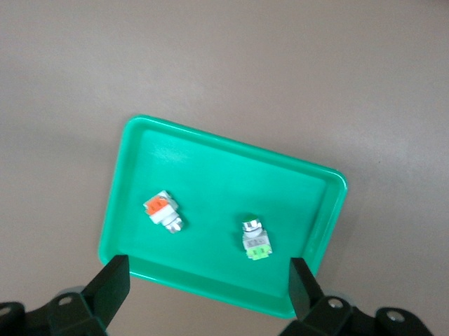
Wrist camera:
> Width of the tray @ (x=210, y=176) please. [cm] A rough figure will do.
roughly 34 centimetres
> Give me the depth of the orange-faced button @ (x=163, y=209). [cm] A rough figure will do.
It's roughly 41 centimetres from the lens.
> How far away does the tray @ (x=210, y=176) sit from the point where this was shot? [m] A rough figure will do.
Roughly 0.43 metres from the viewpoint.
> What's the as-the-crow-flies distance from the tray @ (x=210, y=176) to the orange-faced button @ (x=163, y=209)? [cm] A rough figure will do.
Close to 9 centimetres.
